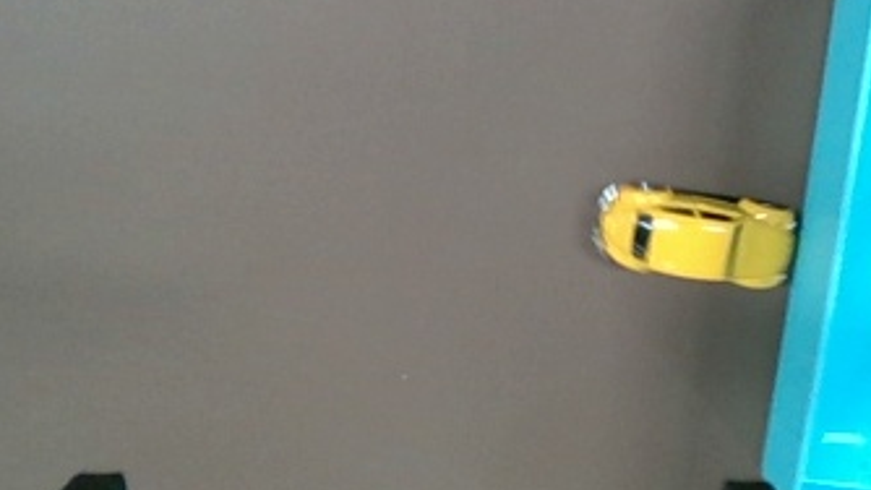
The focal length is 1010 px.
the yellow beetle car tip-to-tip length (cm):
11
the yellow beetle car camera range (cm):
54
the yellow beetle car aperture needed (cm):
5
